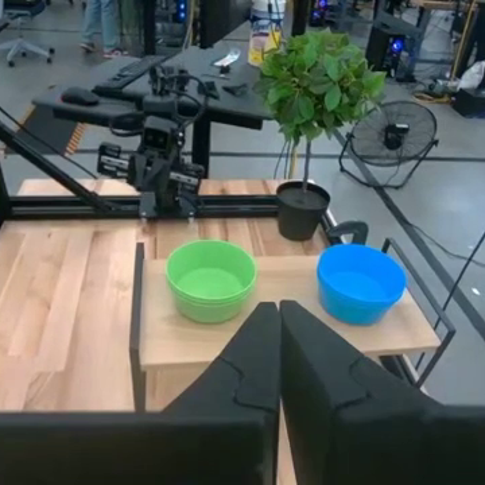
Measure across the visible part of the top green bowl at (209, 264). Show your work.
Real size: about 11.9 cm
Edge pixels: (167, 271), (255, 271)
Apparent size = 255 - 167 = 88 px
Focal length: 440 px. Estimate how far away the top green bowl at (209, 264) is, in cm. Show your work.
Distance = focal length * real size / apparent size = 440 * 11.9 / 88 = 59.5 cm
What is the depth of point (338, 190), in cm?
282.3
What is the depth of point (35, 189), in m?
1.037
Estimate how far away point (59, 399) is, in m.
0.627
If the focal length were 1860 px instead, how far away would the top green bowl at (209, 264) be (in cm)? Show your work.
Distance = focal length * real size / apparent size = 1860 * 11.9 / 88 = 251.5 cm
